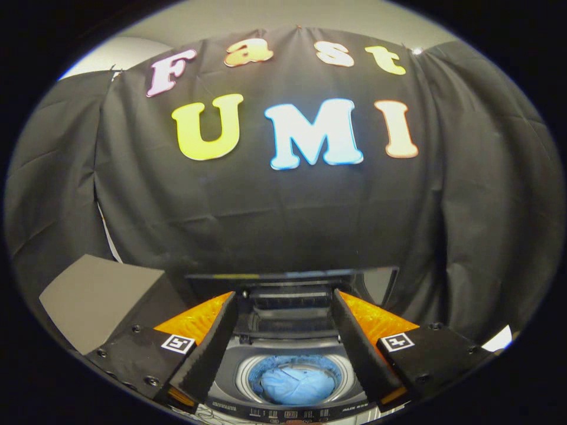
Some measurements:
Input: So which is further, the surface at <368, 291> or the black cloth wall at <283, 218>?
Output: the black cloth wall at <283, 218>
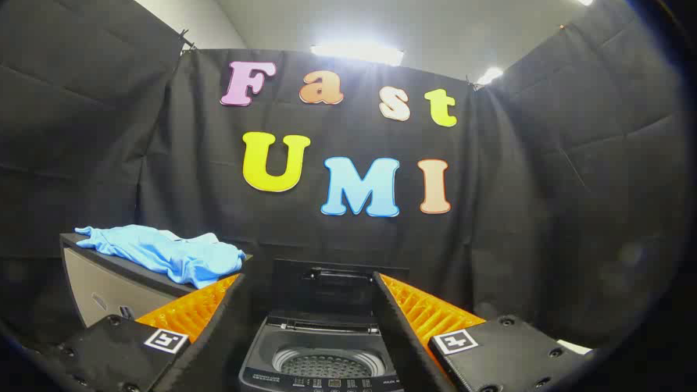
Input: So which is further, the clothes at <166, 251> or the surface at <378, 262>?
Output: the surface at <378, 262>
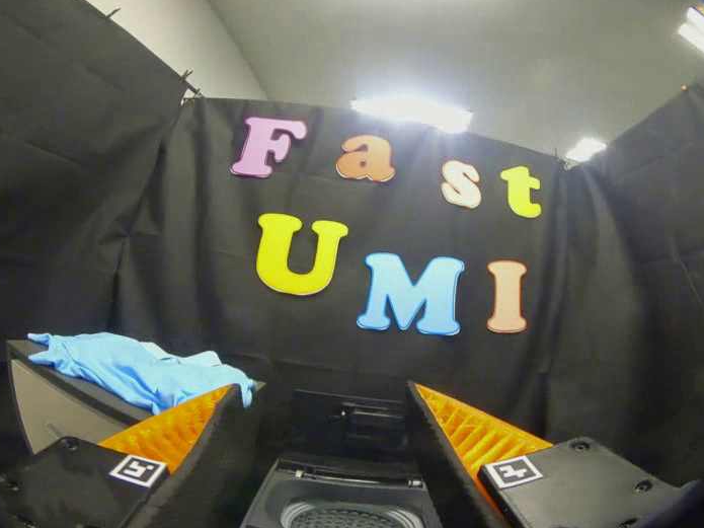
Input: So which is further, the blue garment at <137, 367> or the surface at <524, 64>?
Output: the surface at <524, 64>
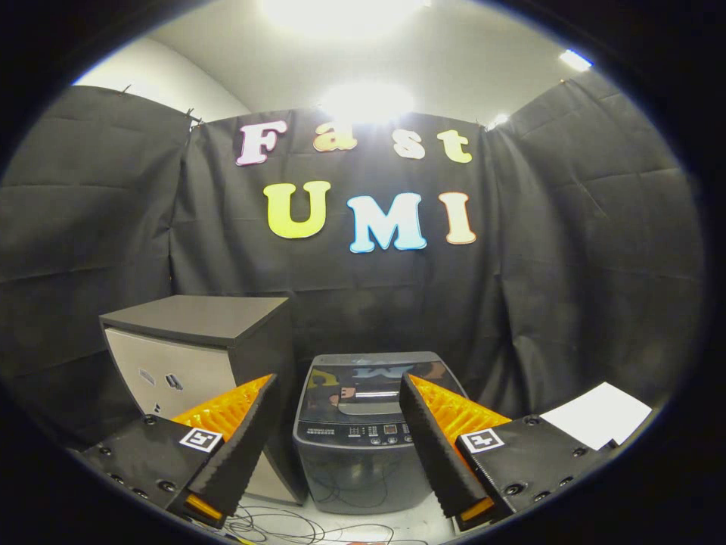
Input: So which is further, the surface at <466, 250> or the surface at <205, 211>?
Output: the surface at <466, 250>
